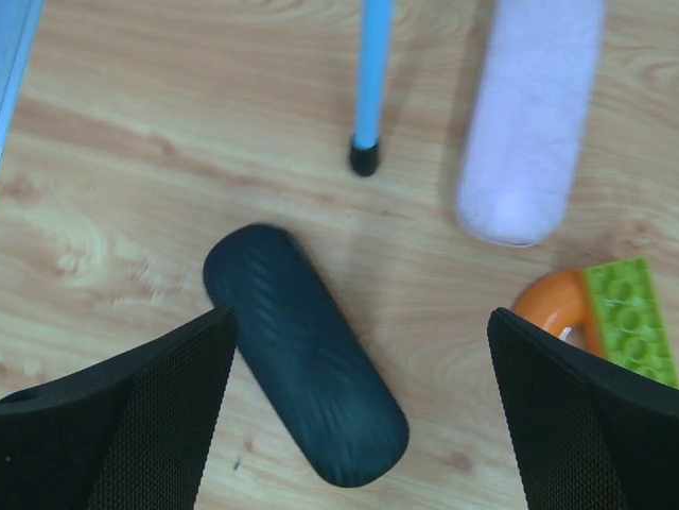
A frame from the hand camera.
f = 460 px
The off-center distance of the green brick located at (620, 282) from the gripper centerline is 0.138 m right.
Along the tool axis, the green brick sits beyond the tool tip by 0.068 m.
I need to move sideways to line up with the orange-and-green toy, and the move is 0.126 m right.
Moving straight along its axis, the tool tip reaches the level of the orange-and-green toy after 0.060 m.
